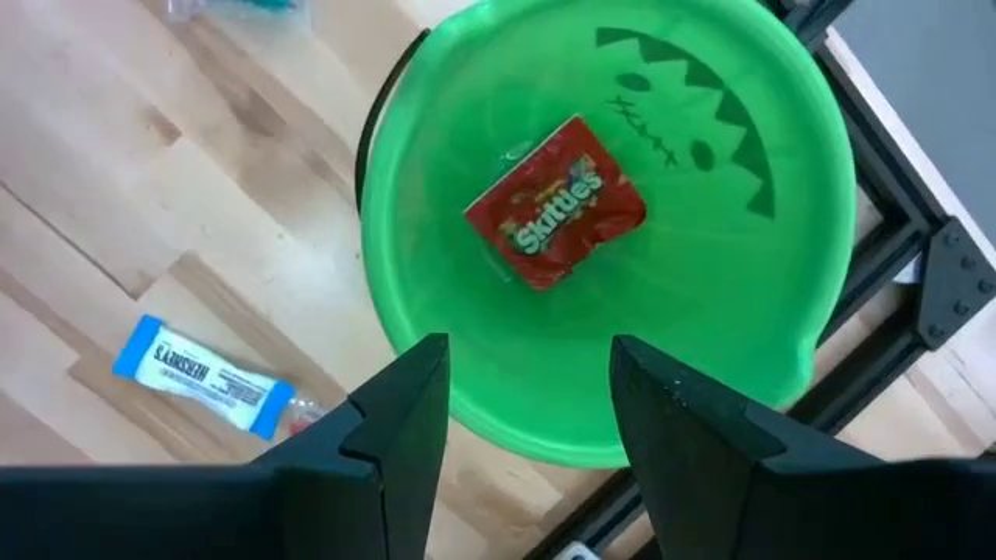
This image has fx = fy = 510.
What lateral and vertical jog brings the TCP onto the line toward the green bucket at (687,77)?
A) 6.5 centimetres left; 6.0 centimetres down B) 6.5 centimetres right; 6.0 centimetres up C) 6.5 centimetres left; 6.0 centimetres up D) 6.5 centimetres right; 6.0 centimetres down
B
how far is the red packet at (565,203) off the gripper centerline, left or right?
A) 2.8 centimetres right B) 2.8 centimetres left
A
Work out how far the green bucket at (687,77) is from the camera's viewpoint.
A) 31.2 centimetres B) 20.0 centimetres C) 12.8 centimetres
B
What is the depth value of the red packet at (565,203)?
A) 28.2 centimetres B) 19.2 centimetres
A
